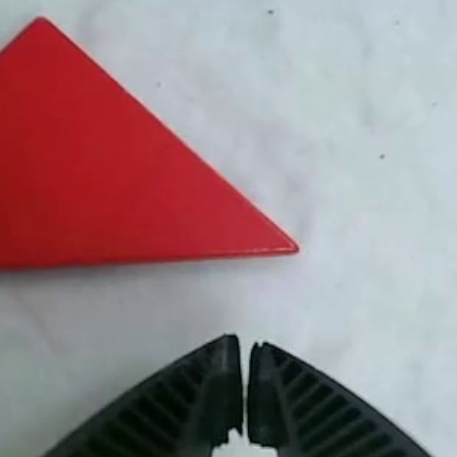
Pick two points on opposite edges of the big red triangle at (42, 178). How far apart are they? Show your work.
Physical size ≈ 4.8 cm
Opposite edges: (34, 20), (47, 267)
Size in the image = √((47 - 34)² + (267 - 20)²) = 247 px
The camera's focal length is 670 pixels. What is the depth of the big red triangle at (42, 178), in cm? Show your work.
Distance = focal length · physical size / size in the image = 670 · 4.8 / 247 = 13.0 cm
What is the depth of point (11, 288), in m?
0.132
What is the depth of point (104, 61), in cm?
13.9
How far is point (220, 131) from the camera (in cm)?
14.1
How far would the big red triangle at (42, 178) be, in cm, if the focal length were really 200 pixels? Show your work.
Distance = focal length · physical size / size in the image = 200 · 4.8 / 247 = 3.9 cm
